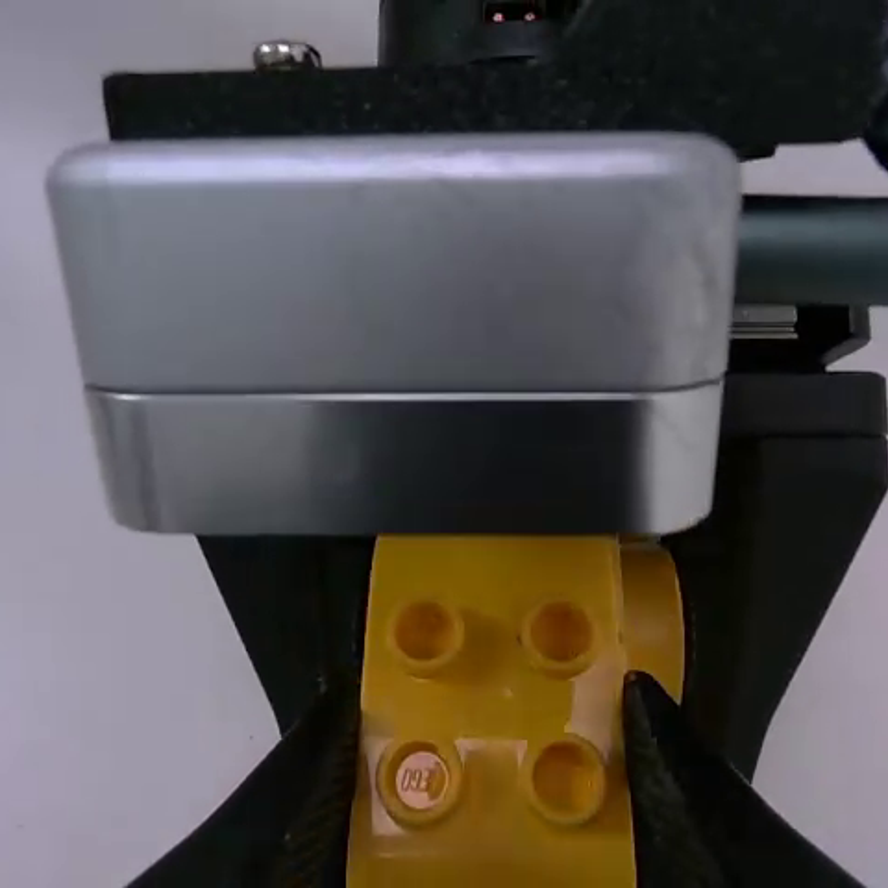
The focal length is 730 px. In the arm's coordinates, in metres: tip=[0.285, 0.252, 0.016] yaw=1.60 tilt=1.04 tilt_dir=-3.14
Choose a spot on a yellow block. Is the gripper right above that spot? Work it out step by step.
Yellow block: at (493, 703)
Spot straight below the gripper: (490, 718)
Offset right in the image ≈ 0.000 m
Offset up in the image ≈ -0.001 m
Image right, in the arm's axes = (cos(yaw), sin(yaw)) = (cos(1.60), sin(1.60)) = (-0.029, 1.000)
Image up, in the arm's axes = (-sin(yaw), cos(yaw)) = (-1.000, -0.029)
Move = offset right * image right + offset up * image up = 0.000 * (-0.029, 1.000) + (-0.001) * (-1.000, -0.029) = (0.001, 0.000) m
Target = tip + move = (0.285, 0.252) + (0.001, 0.000) = (0.286, 0.252) m
Length of the move = sqrt(0.001^2 + 0.000^2) = 0.001 m
Lined up (within 0.02 m)? 0.001 < 0.02, so yes
